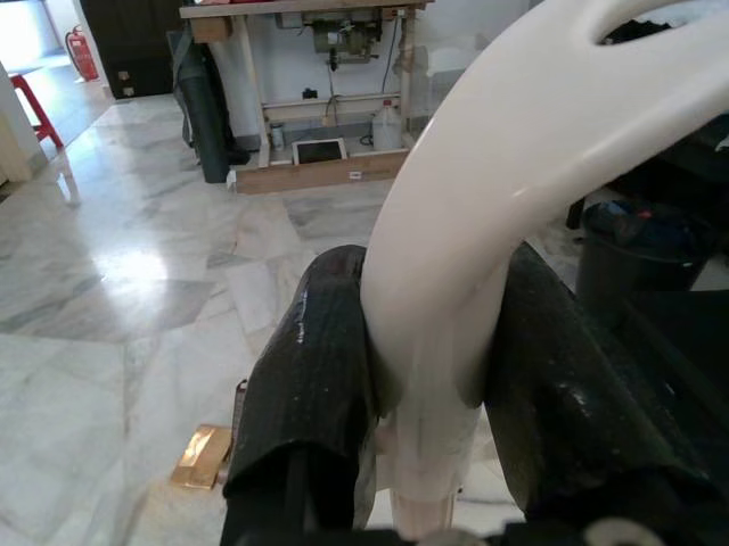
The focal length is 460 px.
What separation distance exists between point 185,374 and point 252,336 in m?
0.196

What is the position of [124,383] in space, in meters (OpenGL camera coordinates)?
(-0.595, -0.294, -1.132)

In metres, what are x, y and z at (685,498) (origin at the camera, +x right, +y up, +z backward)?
(0.055, -0.040, -0.078)

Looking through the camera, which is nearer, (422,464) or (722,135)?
(422,464)

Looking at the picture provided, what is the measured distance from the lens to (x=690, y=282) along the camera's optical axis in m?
1.028

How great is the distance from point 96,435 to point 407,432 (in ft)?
3.791

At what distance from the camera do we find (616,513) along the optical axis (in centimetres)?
8.0

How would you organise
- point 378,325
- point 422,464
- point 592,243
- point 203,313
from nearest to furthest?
point 378,325 < point 422,464 < point 592,243 < point 203,313

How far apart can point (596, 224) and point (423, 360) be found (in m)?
1.190

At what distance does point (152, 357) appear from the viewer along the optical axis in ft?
3.942

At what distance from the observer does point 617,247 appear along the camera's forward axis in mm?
1029

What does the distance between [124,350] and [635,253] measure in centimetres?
128.6

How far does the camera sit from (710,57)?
0.071 meters

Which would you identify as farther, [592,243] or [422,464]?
[592,243]

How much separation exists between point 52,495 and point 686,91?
1170 millimetres

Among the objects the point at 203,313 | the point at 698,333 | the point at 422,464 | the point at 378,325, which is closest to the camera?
the point at 378,325

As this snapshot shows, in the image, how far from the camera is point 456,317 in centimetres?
6.3

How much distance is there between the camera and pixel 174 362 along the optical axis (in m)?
1.185

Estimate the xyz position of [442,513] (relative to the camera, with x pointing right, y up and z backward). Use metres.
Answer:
(0.020, -0.065, -0.118)

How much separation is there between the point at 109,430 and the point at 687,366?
3.849ft

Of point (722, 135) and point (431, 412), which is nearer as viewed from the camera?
point (431, 412)

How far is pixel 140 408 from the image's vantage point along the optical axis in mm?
1062

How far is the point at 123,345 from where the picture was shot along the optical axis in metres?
1.249
